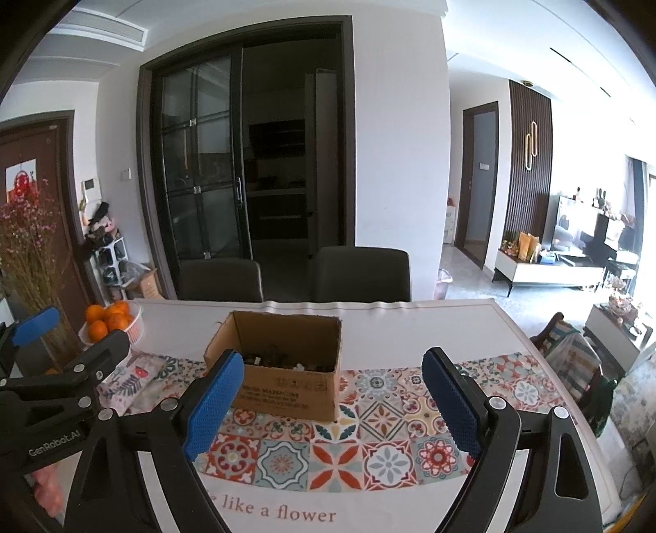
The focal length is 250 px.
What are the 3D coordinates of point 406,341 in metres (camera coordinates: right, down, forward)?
(0.196, 0.156, 0.635)

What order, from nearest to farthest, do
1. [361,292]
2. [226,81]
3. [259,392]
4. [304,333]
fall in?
1. [259,392]
2. [304,333]
3. [361,292]
4. [226,81]

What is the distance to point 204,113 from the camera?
1.269 m

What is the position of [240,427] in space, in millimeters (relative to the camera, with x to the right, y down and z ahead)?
(-175, 279, 406)

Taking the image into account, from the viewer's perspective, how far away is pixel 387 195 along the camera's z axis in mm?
1433

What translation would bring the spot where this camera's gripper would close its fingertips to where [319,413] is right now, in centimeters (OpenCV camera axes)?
(-2.3, 20.3, 28.7)

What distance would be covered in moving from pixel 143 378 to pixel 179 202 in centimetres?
153.5

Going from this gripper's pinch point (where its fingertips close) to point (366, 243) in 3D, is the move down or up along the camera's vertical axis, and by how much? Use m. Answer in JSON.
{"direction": "up", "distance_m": 0.282}

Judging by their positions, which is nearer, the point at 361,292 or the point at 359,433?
the point at 359,433

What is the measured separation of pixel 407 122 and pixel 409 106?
107 millimetres

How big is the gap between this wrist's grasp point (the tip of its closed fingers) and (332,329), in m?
0.366

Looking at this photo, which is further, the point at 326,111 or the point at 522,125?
the point at 522,125

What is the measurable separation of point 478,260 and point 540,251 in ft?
3.311

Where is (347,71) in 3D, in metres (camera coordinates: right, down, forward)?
(0.092, -1.217, 1.078)

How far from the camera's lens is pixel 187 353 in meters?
0.583

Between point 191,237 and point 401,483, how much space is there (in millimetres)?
1937

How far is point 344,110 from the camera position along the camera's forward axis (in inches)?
47.50

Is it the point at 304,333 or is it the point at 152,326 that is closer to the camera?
the point at 304,333

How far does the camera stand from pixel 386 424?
0.415 m

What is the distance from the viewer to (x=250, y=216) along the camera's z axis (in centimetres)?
335.5

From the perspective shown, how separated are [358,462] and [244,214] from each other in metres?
1.587

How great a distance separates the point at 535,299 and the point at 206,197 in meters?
3.241

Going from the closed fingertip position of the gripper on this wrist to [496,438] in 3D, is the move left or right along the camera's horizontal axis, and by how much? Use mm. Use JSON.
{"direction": "right", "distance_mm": 50}

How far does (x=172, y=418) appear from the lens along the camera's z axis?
0.212 feet

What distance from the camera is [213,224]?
1.641 meters

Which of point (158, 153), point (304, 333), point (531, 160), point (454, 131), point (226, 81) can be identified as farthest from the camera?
point (454, 131)

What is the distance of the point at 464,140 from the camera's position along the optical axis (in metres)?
2.892
